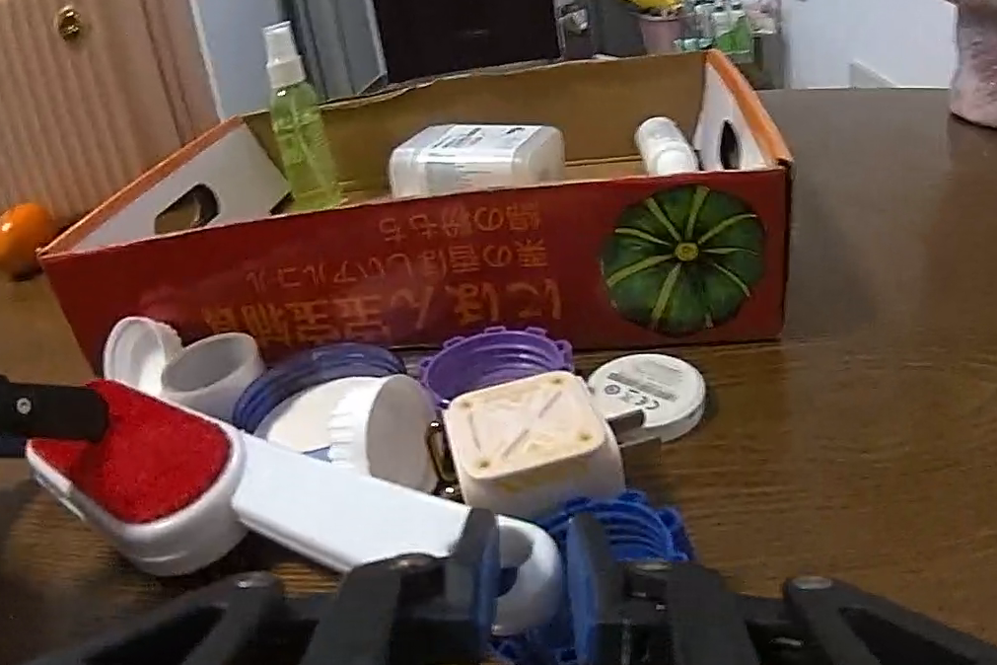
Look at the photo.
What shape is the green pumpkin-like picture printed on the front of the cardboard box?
It is round.
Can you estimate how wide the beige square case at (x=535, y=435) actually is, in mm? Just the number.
42
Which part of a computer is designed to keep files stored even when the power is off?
The storage drive, such as an SSD
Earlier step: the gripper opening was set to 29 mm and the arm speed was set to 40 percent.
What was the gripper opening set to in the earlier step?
The gripper opening was set to 29 mm.
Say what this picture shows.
A gripper is close to a cluster of small plastic items on a wooden table, with an open cardboard box behind them.
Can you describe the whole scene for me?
Several small objects, including a white-handled tool with a red pad and some plastic rings, are grouped on a dark wooden table in front of an open red box. The box holds a spray bottle of green liquid, a clear plastic container and a small white bottle. An orange round object sits to the left, and part of a room is visible in the background.
